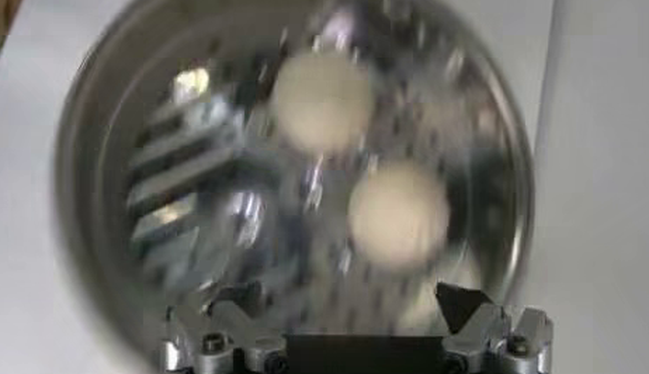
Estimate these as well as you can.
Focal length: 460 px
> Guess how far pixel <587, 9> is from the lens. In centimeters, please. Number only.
57.8
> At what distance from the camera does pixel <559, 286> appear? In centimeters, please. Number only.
51.8
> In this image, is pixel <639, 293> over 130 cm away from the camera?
No.
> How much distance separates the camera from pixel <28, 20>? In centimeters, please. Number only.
46.7
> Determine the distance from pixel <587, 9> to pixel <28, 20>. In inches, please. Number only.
25.6
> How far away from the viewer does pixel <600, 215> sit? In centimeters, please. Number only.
53.6
